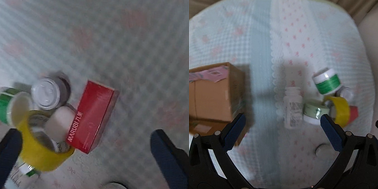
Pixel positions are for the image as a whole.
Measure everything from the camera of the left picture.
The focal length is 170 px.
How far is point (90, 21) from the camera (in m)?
0.307
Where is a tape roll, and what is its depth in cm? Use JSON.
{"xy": [41, 147], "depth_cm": 22.0}
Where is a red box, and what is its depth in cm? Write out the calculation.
Pixel: (92, 117)
Edges: (79, 150), (103, 85)
Span in pixels = √((103 - 79)² + (150 - 85)²) = 69 px
Actual span ≈ 10.4 cm
Distance from the camera = focal length · actual span / span in pixels = 170 · 10.4 / 69 = 25.6 cm
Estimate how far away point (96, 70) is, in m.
0.298
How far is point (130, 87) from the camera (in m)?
0.275
